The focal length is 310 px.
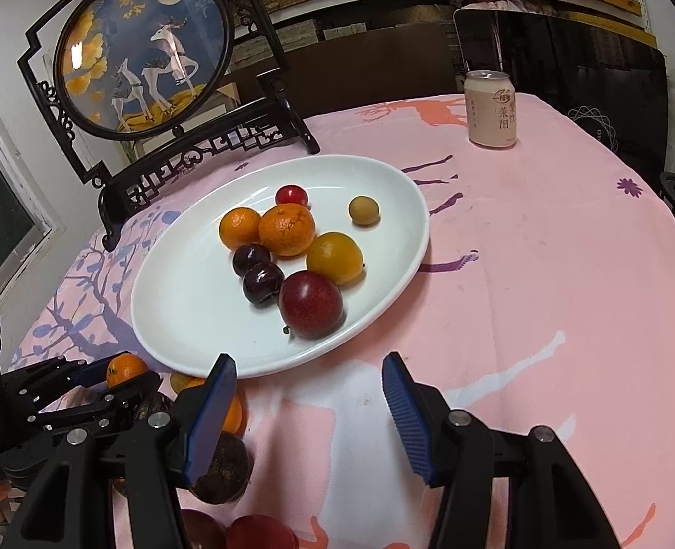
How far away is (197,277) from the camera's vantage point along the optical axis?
0.26m

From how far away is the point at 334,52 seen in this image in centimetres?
87.4

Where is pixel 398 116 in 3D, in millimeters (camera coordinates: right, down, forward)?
(103, -254, 442)

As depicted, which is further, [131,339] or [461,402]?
[131,339]

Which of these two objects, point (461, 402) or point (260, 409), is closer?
point (461, 402)

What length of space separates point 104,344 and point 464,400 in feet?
1.02

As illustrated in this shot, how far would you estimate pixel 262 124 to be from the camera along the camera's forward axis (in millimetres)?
442

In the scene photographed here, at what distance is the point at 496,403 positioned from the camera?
13.2cm

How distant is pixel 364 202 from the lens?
240mm

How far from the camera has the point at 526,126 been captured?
338mm

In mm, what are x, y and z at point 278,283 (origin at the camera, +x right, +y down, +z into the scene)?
(-40, 6, 204)

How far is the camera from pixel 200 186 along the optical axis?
1.452ft

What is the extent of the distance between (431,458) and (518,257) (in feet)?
0.57

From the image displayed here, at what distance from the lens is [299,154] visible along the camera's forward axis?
0.43m

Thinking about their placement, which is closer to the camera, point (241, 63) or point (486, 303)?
point (486, 303)

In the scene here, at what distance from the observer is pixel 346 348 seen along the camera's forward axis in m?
0.18

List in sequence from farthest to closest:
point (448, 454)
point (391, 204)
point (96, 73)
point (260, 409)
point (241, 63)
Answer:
1. point (241, 63)
2. point (96, 73)
3. point (391, 204)
4. point (260, 409)
5. point (448, 454)

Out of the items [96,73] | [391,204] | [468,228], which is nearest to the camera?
[468,228]

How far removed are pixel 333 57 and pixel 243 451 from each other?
1.15 m

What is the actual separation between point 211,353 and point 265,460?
0.276ft

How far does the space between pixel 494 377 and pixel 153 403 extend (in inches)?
8.15

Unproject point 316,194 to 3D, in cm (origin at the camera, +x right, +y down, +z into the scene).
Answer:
(-2.0, -8.0, 30.1)

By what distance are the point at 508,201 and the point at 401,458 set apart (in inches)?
8.78
